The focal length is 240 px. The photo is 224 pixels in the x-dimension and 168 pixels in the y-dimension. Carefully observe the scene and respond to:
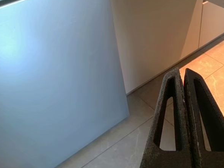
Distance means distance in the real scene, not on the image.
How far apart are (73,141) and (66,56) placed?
0.45 meters

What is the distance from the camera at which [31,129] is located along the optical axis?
3.361ft

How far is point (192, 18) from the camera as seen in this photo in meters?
1.35

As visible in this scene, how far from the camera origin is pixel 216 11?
4.777 feet

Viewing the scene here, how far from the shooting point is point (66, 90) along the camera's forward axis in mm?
1018

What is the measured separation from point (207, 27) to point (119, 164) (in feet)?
3.24

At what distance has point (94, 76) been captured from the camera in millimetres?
1059

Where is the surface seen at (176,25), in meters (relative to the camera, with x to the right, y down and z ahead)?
(0.351, -0.322, 1.307)

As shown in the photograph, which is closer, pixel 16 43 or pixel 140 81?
pixel 16 43

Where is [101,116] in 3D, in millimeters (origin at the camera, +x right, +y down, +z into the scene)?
(-45, 156, 1220)

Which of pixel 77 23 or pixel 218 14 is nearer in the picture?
pixel 77 23

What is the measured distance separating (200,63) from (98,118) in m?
0.83

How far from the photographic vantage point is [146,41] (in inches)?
48.84

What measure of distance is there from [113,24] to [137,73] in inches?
16.43

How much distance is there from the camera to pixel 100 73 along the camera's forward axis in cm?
106.5

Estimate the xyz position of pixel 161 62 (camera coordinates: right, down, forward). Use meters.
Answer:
(0.288, -0.127, 1.404)

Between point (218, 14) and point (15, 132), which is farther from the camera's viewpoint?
point (218, 14)

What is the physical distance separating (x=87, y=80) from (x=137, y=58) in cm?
33.9

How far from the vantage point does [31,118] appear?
992 mm

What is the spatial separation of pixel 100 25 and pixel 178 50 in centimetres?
65.6

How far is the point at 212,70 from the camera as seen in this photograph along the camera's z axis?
1.55 meters
